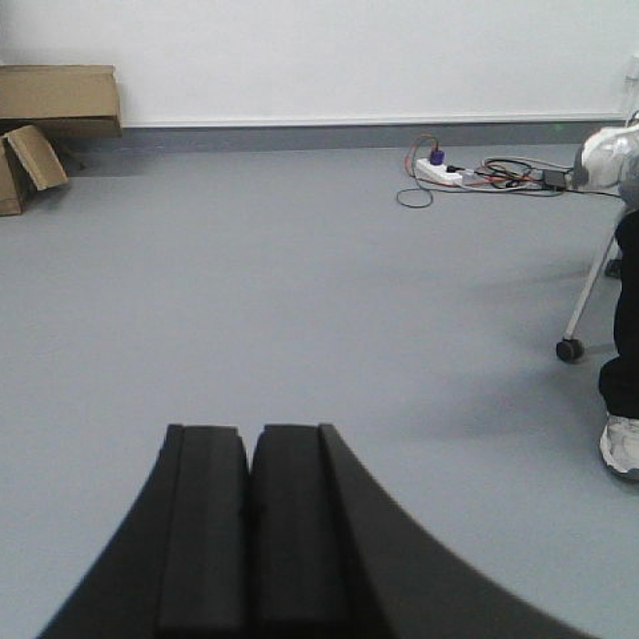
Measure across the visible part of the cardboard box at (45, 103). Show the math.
True span: about 25.3 cm
Opposite edges: (45, 65), (45, 133)
Span in the image = 133 - 65 = 68 px
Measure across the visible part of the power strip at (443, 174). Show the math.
True span: about 18.9 cm
Opposite edges: (415, 166), (461, 180)
Span in the image = sqrt((461 - 415)^2 + (180 - 166)^2) = 48 px
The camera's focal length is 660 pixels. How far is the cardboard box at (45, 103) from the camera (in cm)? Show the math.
Distance = focal length * true span / span in the image = 660 * 25.3 / 68 = 245.6 cm
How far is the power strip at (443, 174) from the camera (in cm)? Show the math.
Distance = focal length * true span / span in the image = 660 * 18.9 / 48 = 259.9 cm
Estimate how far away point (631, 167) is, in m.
1.146
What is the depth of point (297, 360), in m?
1.612
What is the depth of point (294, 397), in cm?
149.6
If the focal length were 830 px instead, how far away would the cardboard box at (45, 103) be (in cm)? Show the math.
Distance = focal length * true span / span in the image = 830 * 25.3 / 68 = 308.8 cm
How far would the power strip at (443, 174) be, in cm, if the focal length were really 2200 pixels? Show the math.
Distance = focal length * true span / span in the image = 2200 * 18.9 / 48 = 866.2 cm
